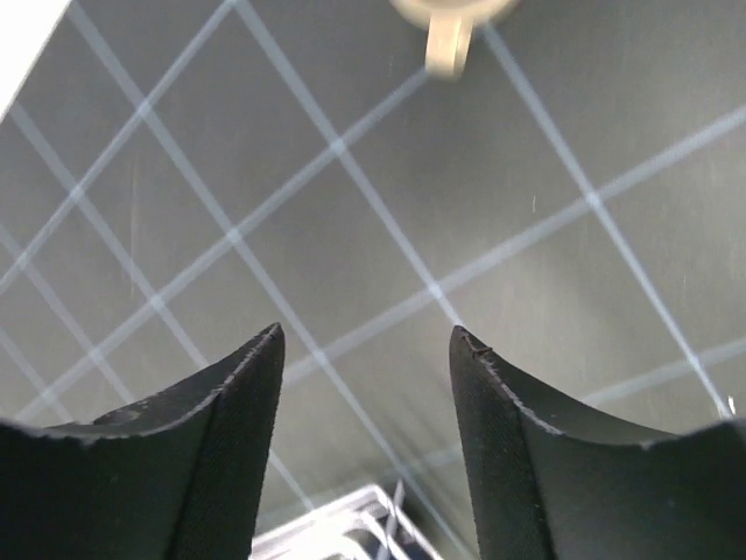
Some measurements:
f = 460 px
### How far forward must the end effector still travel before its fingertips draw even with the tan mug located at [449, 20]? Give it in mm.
About 127 millimetres.

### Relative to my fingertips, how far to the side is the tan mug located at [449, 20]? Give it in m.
It comes to 0.034 metres right.

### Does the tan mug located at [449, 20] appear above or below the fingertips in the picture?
In the picture, the tan mug located at [449, 20] is above the fingertips.

